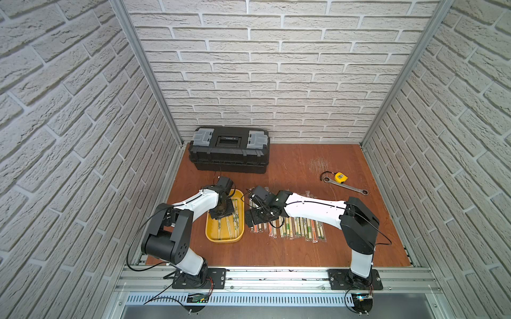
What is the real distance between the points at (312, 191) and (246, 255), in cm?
45.3
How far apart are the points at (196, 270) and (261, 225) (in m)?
0.343
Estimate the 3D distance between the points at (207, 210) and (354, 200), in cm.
43.4
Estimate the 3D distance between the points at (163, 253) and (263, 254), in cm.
47.7
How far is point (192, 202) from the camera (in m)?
0.546
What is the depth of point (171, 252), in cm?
44.4
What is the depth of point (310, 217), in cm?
55.7
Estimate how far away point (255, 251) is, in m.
0.826
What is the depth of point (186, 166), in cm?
110.0
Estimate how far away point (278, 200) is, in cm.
63.1
